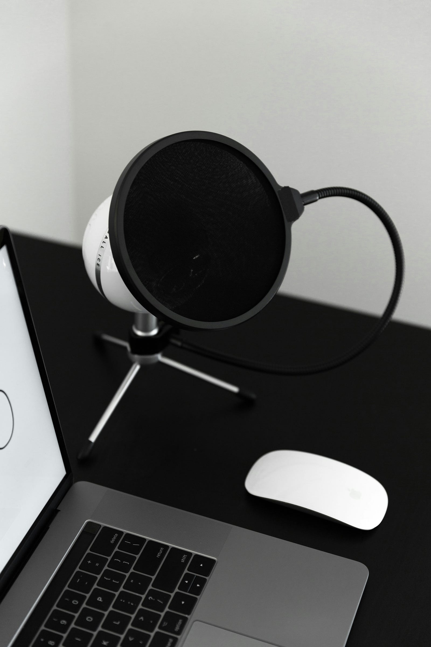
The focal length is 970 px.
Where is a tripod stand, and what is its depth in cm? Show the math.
Position in the image: (148, 355)
Opposite edges: (77, 455), (173, 330)
Size in pixels = sqrt((173 - 77)^2 + (455 - 330)^2) = 158 px
Real size: about 13.3 cm
Depth = focal length * real size / size in pixels = 970 * 13.3 / 158 = 81.7 cm
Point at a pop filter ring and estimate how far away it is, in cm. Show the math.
Position in the image: (121, 239)
Opposite edges: (154, 313), (229, 138)
Size in pixels = sqrt((229 - 154)^2 + (313 - 138)^2) = 190 px
Real size: about 12.7 cm
Depth = focal length * real size / size in pixels = 970 * 12.7 / 190 = 64.8 cm
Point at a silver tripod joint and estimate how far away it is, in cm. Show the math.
Position in the image: (145, 330)
Opposite edges: (144, 365), (145, 312)
Size in pixels = sqrt((145 - 144)^2 + (365 - 312)^2) = 53 px
Real size: about 4.4 cm
Depth = focal length * real size / size in pixels = 970 * 4.4 / 53 = 80.5 cm
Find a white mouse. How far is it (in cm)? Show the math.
Position in the image: (319, 487)
Opposite edges: (252, 468), (386, 506)
Size in pixels = sqrt((386 - 252)^2 + (506 - 468)^2) = 139 px
Real size: about 10.8 cm
Depth = focal length * real size / size in pixels = 970 * 10.8 / 139 = 75.4 cm
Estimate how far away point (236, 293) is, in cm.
69.0
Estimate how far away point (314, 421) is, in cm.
83.4
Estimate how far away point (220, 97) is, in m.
1.083
